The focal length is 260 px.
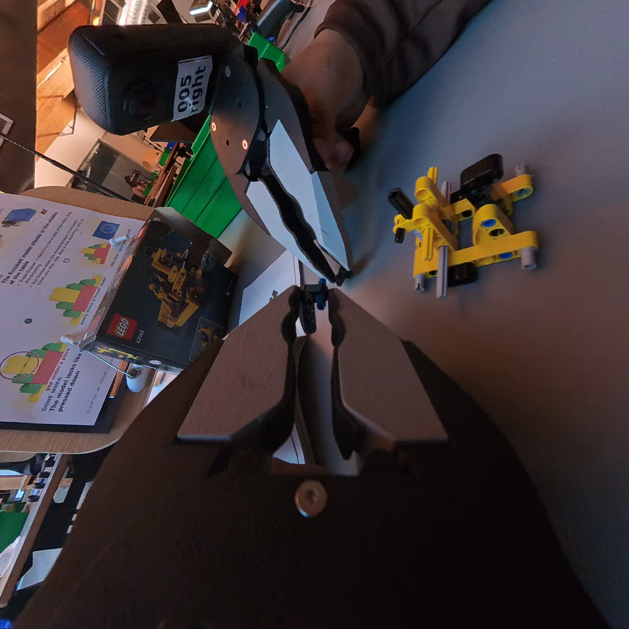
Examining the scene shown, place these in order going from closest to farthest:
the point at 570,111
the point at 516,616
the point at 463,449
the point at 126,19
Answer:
the point at 516,616, the point at 463,449, the point at 570,111, the point at 126,19

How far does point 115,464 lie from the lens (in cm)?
5.9

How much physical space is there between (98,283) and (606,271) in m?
0.448

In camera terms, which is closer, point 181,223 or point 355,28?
point 355,28

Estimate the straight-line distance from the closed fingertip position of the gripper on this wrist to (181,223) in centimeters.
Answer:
25.8

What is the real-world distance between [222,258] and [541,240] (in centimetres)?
37.6

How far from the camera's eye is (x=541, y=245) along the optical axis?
11.6cm

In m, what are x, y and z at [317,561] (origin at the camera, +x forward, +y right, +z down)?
(0.043, 0.001, 0.040)

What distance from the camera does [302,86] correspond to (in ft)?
0.621

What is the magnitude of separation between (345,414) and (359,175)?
0.762ft

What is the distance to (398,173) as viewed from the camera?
0.665 feet

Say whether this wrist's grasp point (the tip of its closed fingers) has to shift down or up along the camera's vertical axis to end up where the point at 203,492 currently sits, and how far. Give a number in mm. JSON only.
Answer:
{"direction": "down", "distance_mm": 49}

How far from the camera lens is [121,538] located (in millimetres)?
45

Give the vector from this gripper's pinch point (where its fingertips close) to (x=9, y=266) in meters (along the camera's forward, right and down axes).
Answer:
(0.160, -0.360, -0.042)

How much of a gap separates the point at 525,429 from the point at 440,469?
0.065m

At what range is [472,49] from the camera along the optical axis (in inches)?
7.57

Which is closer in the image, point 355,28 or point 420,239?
point 420,239

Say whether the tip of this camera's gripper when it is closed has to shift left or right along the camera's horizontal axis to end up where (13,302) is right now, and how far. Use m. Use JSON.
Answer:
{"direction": "left", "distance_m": 0.336}

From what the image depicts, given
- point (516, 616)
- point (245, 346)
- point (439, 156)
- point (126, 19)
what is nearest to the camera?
point (516, 616)

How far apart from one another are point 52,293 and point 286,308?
360 millimetres

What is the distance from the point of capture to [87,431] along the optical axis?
0.853ft

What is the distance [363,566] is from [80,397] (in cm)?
34.0

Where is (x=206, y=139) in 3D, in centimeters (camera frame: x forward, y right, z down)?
(37.2, -15.3, -24.6)

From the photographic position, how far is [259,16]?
24.67 inches

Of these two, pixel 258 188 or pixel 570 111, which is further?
pixel 258 188

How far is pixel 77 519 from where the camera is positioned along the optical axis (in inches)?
1.98

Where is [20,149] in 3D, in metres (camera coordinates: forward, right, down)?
(4.041, -4.498, -2.531)
